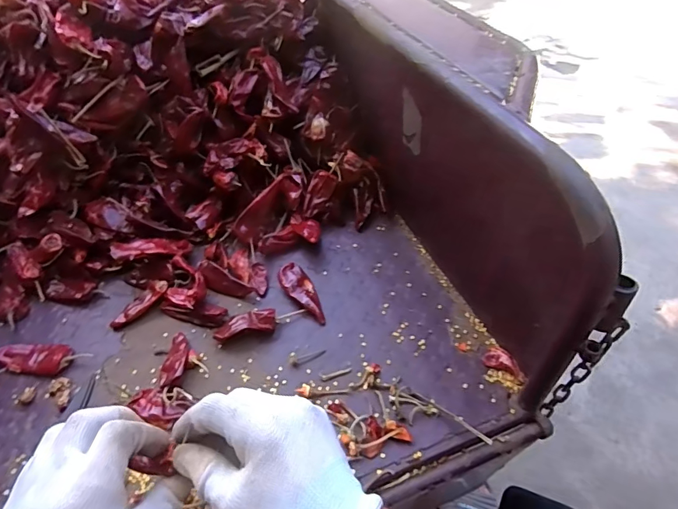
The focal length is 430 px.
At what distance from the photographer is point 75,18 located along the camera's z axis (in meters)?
0.517

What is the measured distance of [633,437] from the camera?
0.782 m

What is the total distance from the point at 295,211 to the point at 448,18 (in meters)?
0.270

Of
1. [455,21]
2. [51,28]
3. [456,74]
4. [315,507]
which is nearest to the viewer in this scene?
[315,507]

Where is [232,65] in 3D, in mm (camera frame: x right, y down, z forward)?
(-142, -251, 573)

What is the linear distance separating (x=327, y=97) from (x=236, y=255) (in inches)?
9.86

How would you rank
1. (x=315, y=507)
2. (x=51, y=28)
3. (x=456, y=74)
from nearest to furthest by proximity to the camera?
(x=315, y=507)
(x=456, y=74)
(x=51, y=28)

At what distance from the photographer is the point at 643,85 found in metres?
1.557

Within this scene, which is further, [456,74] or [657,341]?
[657,341]

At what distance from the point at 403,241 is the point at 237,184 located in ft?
0.710

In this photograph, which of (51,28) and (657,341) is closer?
(51,28)

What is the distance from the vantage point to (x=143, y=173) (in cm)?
55.8

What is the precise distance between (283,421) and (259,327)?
208 mm

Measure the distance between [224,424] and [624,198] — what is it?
1.242 m

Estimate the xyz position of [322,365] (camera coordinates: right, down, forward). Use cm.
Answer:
(-1.7, 11.1, 43.6)

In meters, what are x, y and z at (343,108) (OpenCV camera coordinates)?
(0.005, -0.197, 0.589)

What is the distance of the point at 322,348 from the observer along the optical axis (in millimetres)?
449

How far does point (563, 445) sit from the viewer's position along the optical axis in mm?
770

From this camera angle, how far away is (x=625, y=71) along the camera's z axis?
1.639m

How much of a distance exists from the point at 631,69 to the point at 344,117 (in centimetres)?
159.9

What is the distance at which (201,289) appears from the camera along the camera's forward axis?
0.466m

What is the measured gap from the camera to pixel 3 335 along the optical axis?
0.478 meters

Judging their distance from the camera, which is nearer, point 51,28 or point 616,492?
point 51,28
